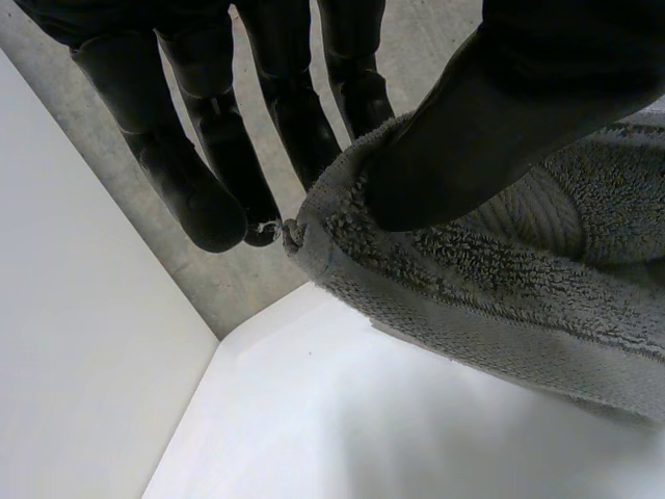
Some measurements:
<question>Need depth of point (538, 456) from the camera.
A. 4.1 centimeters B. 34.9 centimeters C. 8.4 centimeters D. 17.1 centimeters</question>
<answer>D.</answer>
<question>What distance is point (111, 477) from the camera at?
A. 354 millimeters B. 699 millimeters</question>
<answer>A.</answer>
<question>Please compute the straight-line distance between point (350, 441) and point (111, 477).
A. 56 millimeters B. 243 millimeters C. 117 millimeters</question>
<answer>B.</answer>
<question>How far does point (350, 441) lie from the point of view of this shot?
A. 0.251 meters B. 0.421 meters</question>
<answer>A.</answer>
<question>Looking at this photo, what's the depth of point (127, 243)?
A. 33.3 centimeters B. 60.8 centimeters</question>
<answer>B.</answer>
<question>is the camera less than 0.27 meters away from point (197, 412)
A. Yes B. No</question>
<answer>B.</answer>
